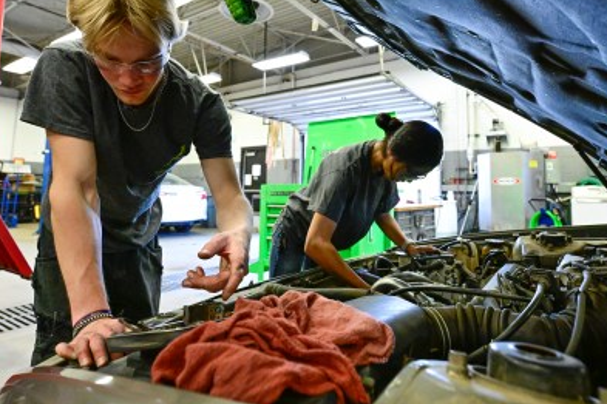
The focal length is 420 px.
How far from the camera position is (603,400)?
390 millimetres

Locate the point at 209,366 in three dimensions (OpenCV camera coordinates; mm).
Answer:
(-110, 190, 522)

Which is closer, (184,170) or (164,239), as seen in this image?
(164,239)

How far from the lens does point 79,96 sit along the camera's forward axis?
1.08m

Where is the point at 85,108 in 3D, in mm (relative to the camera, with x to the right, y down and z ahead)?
(-569, -250, 1092)

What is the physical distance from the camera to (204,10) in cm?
634

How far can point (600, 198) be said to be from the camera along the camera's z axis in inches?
191

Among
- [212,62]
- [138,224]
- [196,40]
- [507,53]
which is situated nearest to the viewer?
[507,53]

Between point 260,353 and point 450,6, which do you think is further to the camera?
point 450,6

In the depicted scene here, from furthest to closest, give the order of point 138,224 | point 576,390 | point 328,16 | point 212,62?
1. point 212,62
2. point 328,16
3. point 138,224
4. point 576,390

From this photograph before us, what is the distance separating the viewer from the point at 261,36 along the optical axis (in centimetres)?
872

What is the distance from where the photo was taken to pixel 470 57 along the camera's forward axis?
1.19 meters

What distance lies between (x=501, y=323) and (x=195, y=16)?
686 centimetres

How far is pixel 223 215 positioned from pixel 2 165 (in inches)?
403

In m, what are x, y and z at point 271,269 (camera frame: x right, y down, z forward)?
(-0.18, 0.36, 2.42)

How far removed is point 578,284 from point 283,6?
24.3 ft

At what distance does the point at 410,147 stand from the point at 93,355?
135cm

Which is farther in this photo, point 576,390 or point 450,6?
point 450,6

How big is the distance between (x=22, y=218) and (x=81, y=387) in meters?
11.4

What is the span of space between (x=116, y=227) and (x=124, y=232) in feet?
0.09

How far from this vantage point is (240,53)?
9.10 metres

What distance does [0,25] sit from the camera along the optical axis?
5.22 ft

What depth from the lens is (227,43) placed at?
9.08 metres
